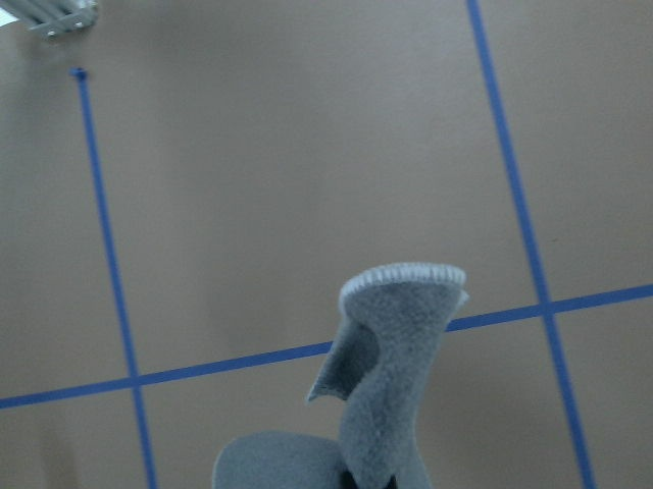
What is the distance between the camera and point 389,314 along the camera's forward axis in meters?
0.104

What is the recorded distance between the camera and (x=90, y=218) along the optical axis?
508mm

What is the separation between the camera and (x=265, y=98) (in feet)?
1.561

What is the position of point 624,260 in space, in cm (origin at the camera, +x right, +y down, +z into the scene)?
(25.4, 1.5, 40.3)

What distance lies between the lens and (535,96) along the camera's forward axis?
424 mm

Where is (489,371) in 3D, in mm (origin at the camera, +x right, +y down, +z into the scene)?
(144, 114, 420)

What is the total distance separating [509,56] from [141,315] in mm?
440

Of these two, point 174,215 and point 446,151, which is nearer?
point 446,151

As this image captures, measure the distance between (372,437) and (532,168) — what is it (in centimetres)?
38.1

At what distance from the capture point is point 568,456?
0.403m

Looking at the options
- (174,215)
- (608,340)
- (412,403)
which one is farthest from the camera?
(174,215)

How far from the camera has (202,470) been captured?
46.8 centimetres

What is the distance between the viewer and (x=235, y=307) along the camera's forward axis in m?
0.470

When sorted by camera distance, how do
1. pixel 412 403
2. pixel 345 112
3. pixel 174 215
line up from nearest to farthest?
pixel 412 403 → pixel 345 112 → pixel 174 215

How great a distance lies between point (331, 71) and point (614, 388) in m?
0.384

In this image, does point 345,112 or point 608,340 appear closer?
point 608,340

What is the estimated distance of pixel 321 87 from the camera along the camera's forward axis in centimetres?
46.5

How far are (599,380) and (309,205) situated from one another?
0.299 metres

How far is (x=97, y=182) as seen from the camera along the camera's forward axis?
1.669 ft

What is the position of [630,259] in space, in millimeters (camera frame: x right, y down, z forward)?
(258, 14, 402)

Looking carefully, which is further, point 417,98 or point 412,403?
point 417,98

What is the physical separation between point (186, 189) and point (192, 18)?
18.2 cm

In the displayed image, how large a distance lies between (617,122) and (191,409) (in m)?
0.479
